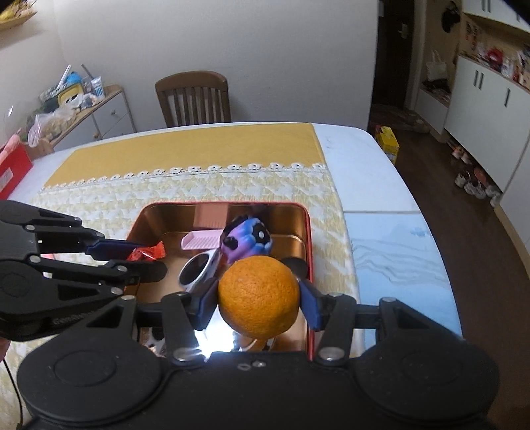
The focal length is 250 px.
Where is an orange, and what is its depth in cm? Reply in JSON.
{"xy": [258, 288], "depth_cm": 11.9}
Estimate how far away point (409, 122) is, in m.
2.090
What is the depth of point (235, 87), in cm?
107.0
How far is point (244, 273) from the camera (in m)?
0.126
